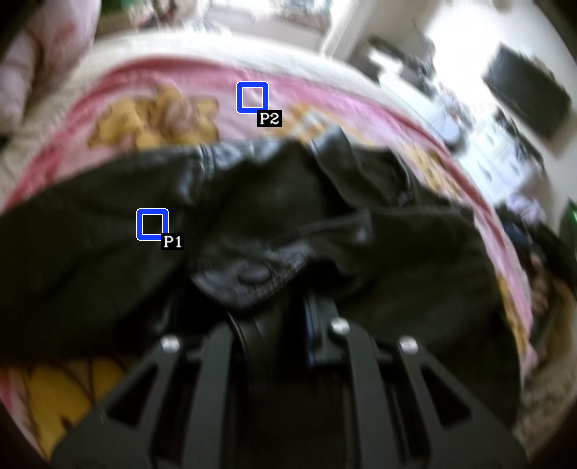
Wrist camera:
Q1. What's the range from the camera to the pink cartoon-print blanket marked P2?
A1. 35.0 centimetres.

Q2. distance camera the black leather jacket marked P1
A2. 13.2 centimetres.

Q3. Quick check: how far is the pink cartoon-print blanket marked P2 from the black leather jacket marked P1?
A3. 32.3 centimetres.

